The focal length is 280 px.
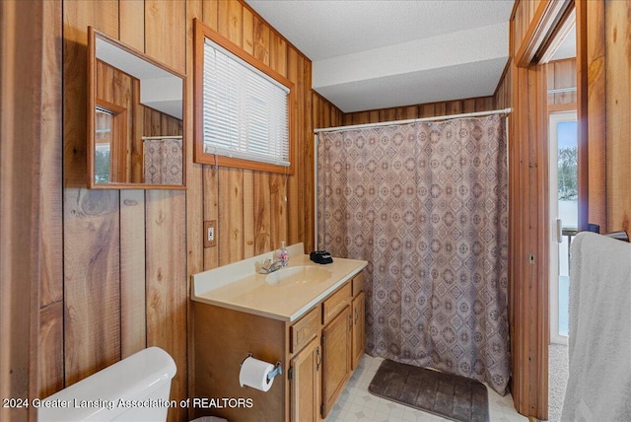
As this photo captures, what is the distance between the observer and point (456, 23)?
6.27 feet

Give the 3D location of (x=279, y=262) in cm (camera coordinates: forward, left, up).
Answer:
(195, 25, -36)

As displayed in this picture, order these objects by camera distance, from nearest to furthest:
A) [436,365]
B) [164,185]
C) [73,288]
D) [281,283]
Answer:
[73,288] → [164,185] → [281,283] → [436,365]

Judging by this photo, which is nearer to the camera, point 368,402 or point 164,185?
point 164,185

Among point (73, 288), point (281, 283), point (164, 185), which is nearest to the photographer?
point (73, 288)

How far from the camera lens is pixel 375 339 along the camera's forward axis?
2367 mm

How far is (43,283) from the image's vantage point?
0.90 meters

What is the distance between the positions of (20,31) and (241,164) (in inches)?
56.5

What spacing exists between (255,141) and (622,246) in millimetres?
1740

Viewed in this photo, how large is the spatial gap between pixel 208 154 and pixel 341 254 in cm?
146

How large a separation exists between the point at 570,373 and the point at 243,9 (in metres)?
2.28

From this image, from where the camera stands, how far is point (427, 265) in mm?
2189

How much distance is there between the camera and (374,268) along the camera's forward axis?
7.69 feet

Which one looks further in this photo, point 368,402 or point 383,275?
point 383,275

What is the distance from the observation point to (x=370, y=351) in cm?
239

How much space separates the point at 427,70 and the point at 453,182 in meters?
0.87

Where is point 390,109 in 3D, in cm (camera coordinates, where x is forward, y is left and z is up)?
(294, -80, 107)

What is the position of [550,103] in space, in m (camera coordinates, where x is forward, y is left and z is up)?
(2.33, -1.97, 0.91)

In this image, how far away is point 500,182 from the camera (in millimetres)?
2006

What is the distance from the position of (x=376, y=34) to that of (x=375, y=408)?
2.59 metres

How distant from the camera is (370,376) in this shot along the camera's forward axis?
6.95 feet

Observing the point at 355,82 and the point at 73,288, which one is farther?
the point at 355,82

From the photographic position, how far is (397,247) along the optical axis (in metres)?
2.28
